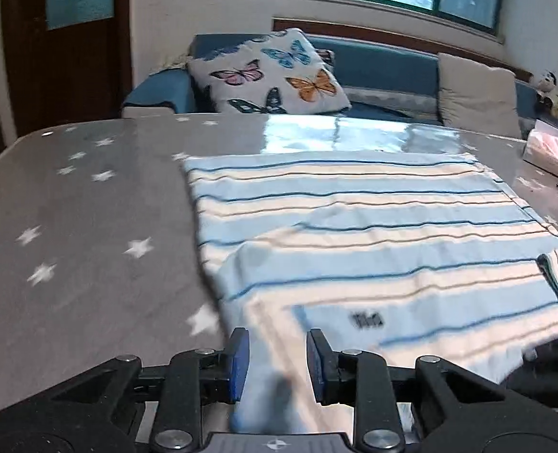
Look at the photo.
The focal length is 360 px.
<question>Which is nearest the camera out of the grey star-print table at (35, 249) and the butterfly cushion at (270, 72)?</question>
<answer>the grey star-print table</answer>
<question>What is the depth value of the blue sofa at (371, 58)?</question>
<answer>177.8 cm</answer>
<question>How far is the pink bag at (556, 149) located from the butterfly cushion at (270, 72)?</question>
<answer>123.8 cm</answer>
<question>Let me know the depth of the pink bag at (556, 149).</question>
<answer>52.0 cm</answer>
